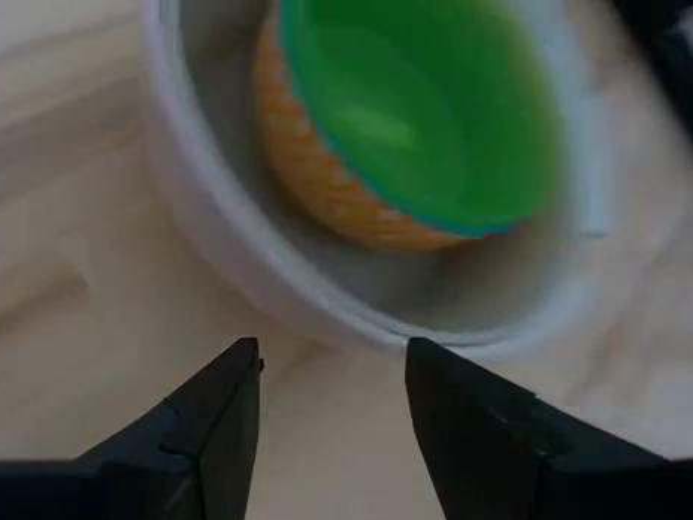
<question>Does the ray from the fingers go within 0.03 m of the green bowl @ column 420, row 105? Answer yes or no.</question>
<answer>no</answer>
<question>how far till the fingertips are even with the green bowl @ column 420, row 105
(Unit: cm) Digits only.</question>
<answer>13.7</answer>
